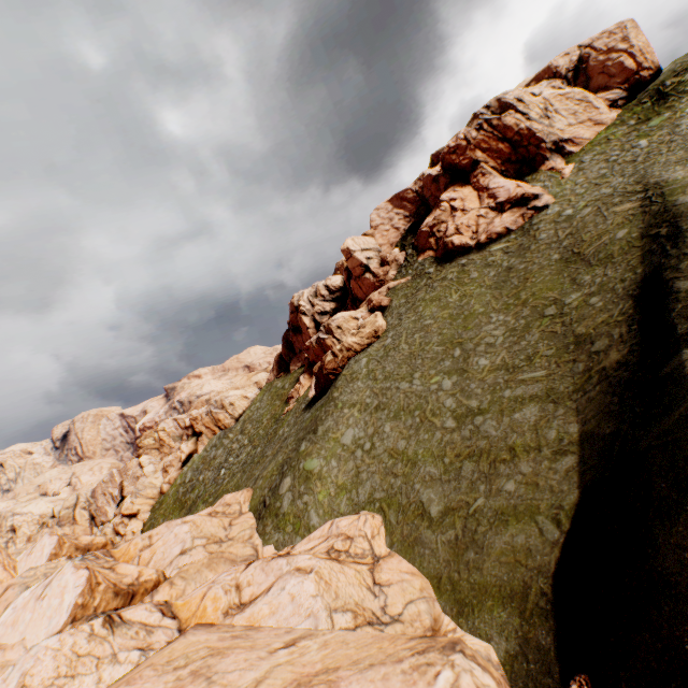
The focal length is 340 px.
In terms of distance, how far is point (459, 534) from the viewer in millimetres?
16391

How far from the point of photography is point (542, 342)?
72.1 feet

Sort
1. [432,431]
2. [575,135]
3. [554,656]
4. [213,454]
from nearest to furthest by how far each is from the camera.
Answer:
[554,656] → [432,431] → [575,135] → [213,454]

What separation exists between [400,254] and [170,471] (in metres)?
54.0

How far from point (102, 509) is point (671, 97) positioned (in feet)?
316

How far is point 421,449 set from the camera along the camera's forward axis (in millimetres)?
22547

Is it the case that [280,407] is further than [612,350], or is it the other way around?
[280,407]

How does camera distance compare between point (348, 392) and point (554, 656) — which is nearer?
point (554, 656)

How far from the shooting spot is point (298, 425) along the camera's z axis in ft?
123

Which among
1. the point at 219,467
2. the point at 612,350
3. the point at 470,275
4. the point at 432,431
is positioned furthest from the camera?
the point at 219,467

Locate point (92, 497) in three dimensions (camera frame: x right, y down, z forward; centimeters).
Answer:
(-4608, 2812, 6316)

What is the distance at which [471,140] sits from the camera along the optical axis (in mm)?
42031

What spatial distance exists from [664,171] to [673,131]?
28.6 feet

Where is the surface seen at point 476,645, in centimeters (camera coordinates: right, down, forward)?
(435, 989, 1128)

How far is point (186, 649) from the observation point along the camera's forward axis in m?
11.1

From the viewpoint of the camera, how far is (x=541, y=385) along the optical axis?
19.5 m

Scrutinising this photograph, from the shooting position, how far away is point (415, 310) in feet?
119

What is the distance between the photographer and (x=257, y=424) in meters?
53.8

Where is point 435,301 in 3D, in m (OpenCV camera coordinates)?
(9.39, -4.34, 35.16)

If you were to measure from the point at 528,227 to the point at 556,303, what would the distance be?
14.4m

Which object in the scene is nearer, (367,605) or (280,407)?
(367,605)

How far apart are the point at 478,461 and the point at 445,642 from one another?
34.2ft

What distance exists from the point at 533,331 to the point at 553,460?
34.4 feet
